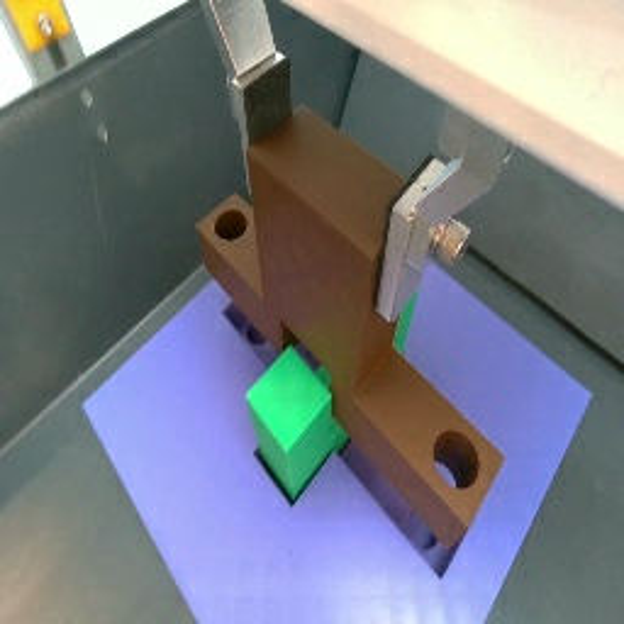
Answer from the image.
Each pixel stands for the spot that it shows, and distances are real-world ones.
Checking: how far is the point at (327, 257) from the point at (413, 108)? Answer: Approximately 29.3 cm
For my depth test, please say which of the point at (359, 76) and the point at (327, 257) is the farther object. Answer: The point at (359, 76)
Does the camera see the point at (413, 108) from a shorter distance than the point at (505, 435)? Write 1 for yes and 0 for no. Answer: 0
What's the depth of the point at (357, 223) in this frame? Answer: Approximately 12.1 cm
